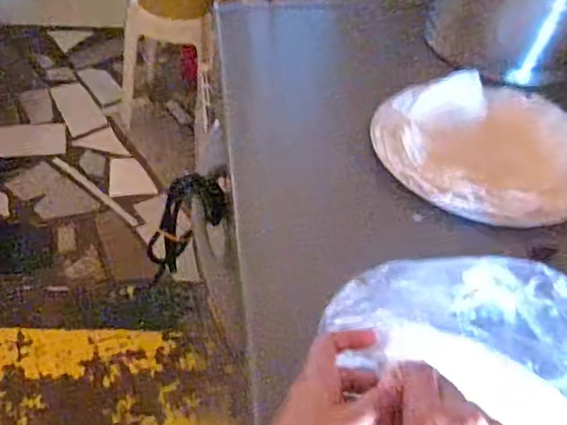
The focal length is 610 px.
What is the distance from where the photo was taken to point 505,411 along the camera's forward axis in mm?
500

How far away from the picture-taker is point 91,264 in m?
1.625

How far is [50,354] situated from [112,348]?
148 millimetres

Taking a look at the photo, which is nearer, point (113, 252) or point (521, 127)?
point (521, 127)

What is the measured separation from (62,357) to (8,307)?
9.20 inches

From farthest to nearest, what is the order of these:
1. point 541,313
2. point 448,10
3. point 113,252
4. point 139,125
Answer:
point 139,125 → point 113,252 → point 448,10 → point 541,313

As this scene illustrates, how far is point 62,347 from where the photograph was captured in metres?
1.396

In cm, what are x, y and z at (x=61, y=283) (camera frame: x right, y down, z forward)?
(-59.7, 19.2, 156.1)

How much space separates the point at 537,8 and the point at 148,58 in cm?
145.5

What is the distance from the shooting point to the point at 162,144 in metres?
2.062

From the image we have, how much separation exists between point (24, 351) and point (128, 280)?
325 millimetres

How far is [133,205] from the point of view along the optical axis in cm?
176.5

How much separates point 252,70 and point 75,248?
0.763 metres

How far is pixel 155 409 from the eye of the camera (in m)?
1.350

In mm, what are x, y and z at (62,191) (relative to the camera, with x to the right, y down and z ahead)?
(-672, -65, 1773)

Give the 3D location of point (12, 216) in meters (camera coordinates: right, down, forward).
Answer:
(-0.792, 0.012, 1.677)

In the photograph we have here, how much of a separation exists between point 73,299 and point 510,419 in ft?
4.123

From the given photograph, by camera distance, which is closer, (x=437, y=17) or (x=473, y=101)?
(x=473, y=101)

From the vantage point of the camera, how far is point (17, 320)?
1.457m

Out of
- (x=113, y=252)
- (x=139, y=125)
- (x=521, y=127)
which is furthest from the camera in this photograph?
(x=139, y=125)

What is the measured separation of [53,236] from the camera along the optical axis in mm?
1666

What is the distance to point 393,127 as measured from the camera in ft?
2.493

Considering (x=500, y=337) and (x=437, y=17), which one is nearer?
(x=500, y=337)
